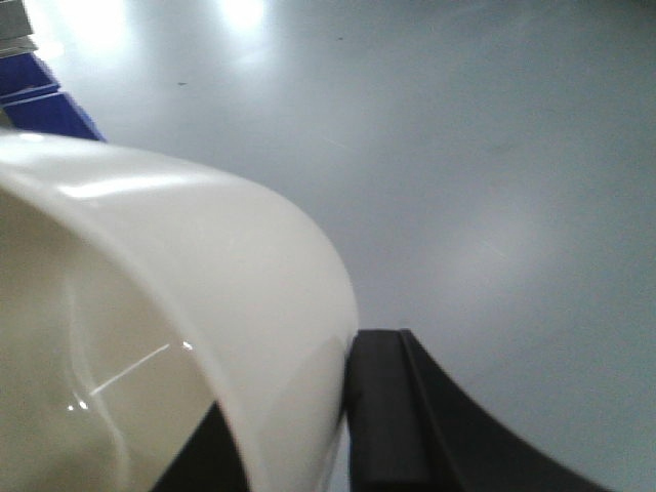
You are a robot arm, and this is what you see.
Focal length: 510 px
(1) I need to know: is the white bin located at (x=206, y=288) over 0.15 feet from the camera? (Y/N)
Solution: Y
(2) farther from camera: the grey floor located at (x=492, y=154) than pixel (x=288, y=319)? (Y/N)
Solution: Y
(3) Is pixel (x=152, y=270) or pixel (x=379, y=35) the nearer one? Use a full sentence.
Solution: Between pixel (x=152, y=270) and pixel (x=379, y=35), the lens is nearest to pixel (x=152, y=270).
(4) Does pixel (x=282, y=188) fall at a range of less than 10 feet from the camera? (Y/N)
Solution: Y
(5) Of the two, pixel (x=585, y=91) and pixel (x=364, y=202), which is closest to the camera? Use a full sentence.
Solution: Looking at pixel (x=585, y=91) and pixel (x=364, y=202), the camera sits closer to pixel (x=364, y=202).
(6) If you measured straight from pixel (x=364, y=202) to the white bin located at (x=206, y=288) with a ruler, what would you get? Use a full sentence.
Solution: The 3D distance between pixel (x=364, y=202) and the white bin located at (x=206, y=288) comes to 5 feet.
(7) How far are pixel (x=299, y=383) and the grey floor located at (x=492, y=154) from each other? Use a full sentence.
Solution: The actual distance between pixel (x=299, y=383) and the grey floor located at (x=492, y=154) is close to 5 feet.
